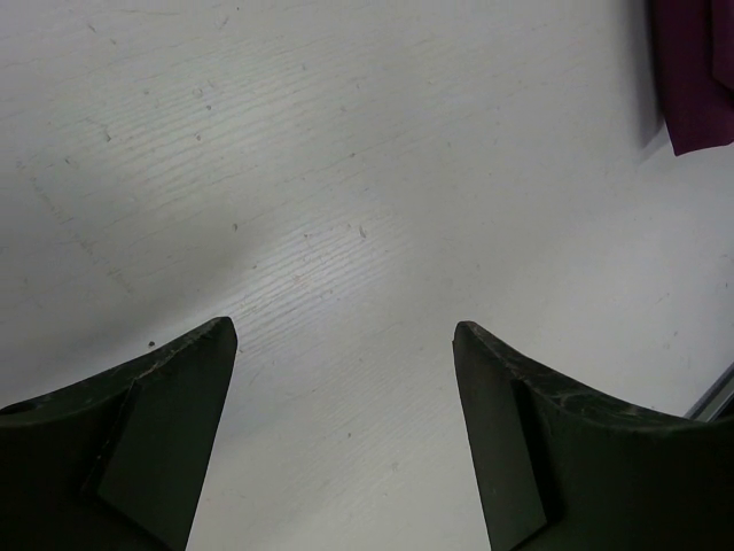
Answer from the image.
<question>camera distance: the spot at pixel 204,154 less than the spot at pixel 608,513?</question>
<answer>nope</answer>
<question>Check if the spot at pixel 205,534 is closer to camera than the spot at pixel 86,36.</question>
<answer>nope</answer>
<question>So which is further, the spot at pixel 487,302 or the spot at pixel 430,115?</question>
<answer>the spot at pixel 487,302</answer>
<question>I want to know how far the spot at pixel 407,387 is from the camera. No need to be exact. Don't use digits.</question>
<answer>twenty-eight centimetres</answer>
